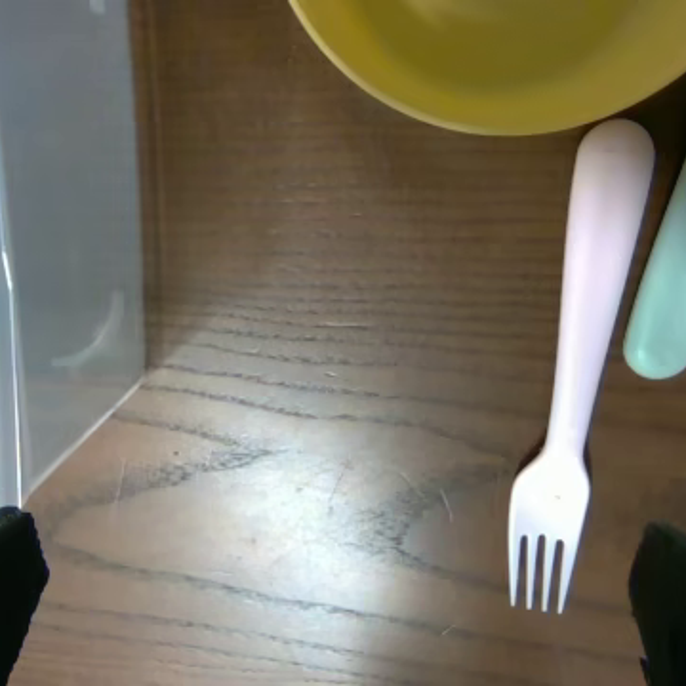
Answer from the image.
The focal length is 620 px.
Projected onto the approach axis, the distance from the fingertips to the pale green utensil handle comes to 10.0cm.
Compared with the jaws, the fork is off to the right.
The forward distance from the fingertips along the approach axis to the fork is 11.1cm.
Centering the tool tip on the pale green utensil handle calls for a sideways translation of 10.2cm right.
